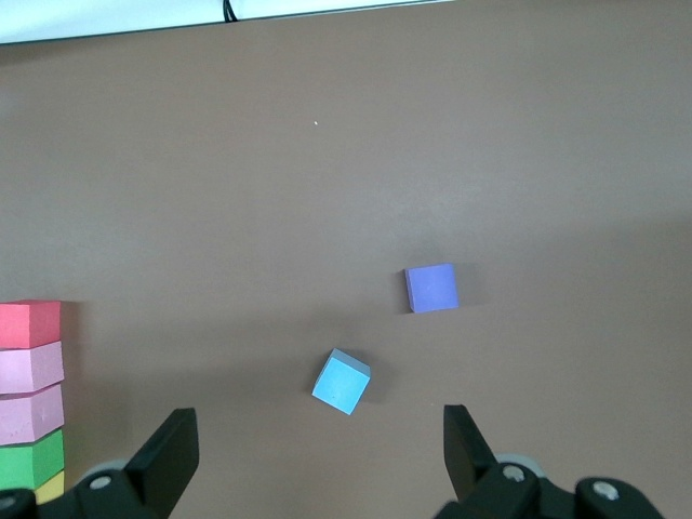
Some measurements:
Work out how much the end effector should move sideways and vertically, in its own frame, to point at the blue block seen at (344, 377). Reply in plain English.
To line the gripper up with the blue block seen at (344, 377) in its own frame, it should move 0.9 centimetres right and 14.4 centimetres down.

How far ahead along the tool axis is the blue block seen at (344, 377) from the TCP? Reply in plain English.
Projected onto the approach axis, the distance from the fingertips to the blue block seen at (344, 377) comes to 38.8 centimetres.

